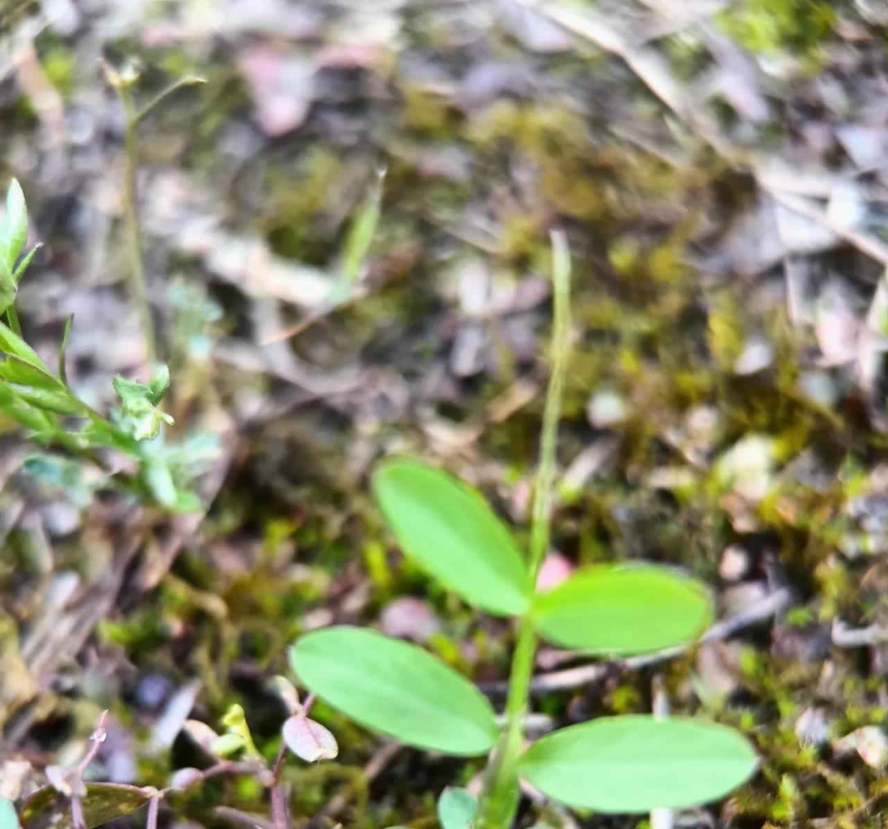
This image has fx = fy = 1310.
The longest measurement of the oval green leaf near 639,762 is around 1.3cm.
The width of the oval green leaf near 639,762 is 0.5cm.
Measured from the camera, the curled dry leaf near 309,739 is 8.4cm away.
